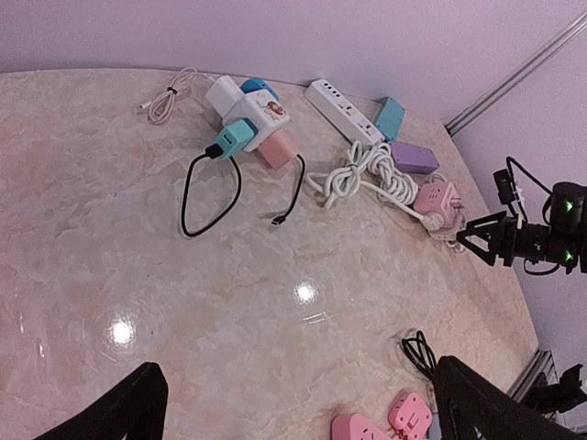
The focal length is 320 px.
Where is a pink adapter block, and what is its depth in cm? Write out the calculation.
Position in the image: (278, 150)
Endpoints: (266, 160), (291, 138)
Apparent span = sqrt((291 - 266)**2 + (160 - 138)**2) = 33 px
Physical span ~ 4.4 cm
Depth = focal length * physical span / apparent span = 320 * 4.4 / 33 = 42.7 cm
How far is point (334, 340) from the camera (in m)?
0.38
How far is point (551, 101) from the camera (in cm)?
64.0
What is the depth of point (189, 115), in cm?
42.1
